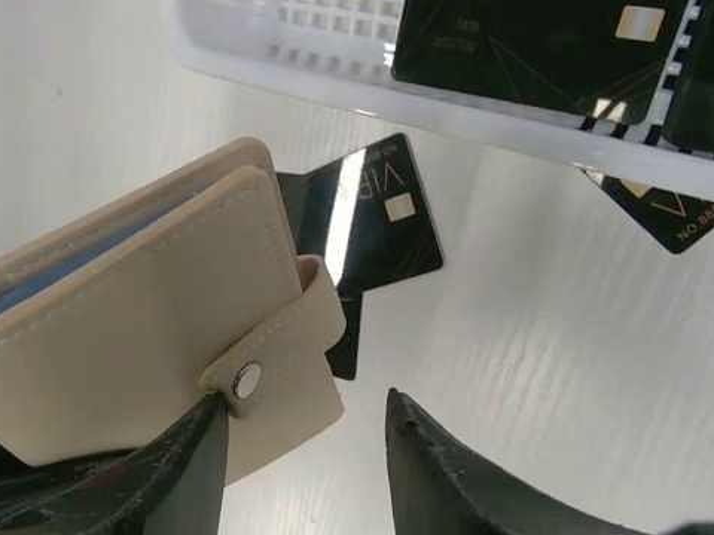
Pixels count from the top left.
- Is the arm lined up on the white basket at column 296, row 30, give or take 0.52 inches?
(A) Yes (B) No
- B
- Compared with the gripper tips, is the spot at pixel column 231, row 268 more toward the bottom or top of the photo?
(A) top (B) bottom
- A
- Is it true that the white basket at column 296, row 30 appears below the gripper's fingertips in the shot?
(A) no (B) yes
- A
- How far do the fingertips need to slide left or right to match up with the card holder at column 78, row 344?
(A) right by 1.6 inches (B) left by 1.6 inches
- B
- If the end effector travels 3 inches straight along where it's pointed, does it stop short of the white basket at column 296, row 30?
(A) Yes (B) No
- A
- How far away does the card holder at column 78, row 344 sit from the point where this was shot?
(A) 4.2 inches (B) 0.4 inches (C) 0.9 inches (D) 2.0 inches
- A
